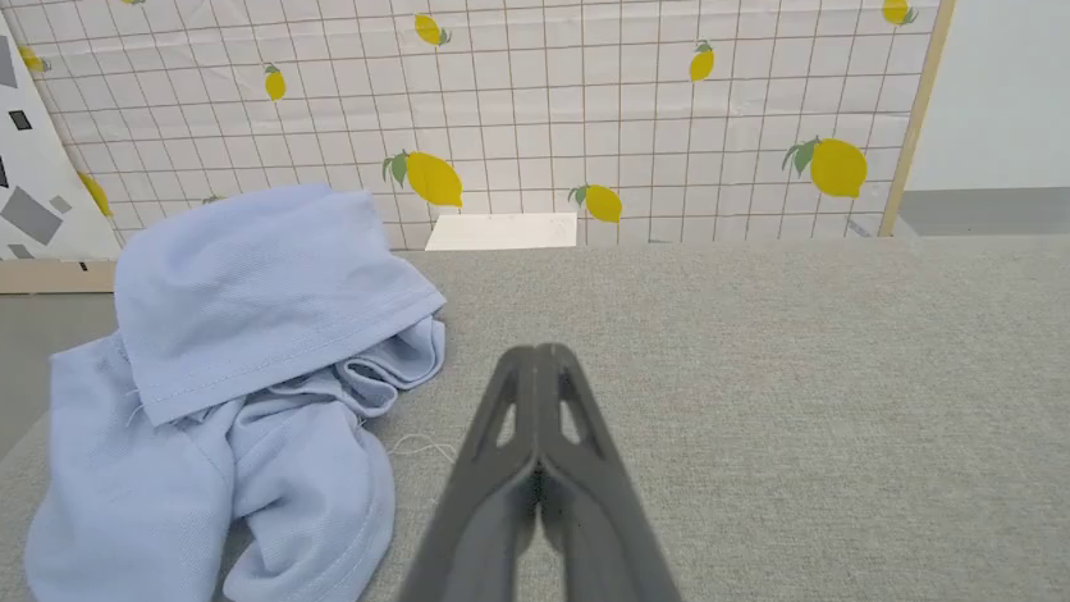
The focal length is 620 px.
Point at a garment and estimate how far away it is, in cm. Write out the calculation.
Pixel: (269, 347)
Edges: (52, 414), (388, 461)
Apparent span = √((388 - 52)² + (461 - 414)²) = 339 px
Real span ≈ 13.7 cm
Depth = focal length · real span / apparent span = 620 · 13.7 / 339 = 25.1 cm
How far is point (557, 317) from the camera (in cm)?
37.2
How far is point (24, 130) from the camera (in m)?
0.95
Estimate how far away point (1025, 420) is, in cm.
27.5
